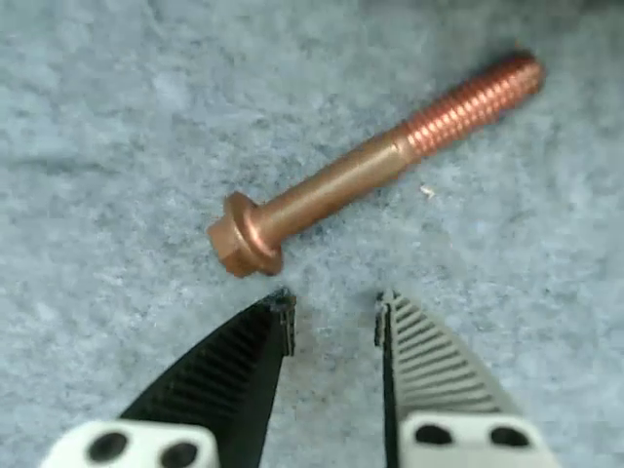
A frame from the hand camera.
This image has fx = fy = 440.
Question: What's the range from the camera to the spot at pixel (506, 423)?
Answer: about 0.076 m

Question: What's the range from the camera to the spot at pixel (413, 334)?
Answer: about 0.104 m

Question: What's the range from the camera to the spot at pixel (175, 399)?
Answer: about 0.087 m

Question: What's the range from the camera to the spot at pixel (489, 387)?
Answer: about 0.087 m

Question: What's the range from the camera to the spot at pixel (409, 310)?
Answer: about 0.114 m

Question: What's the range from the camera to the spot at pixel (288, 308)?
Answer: about 0.124 m

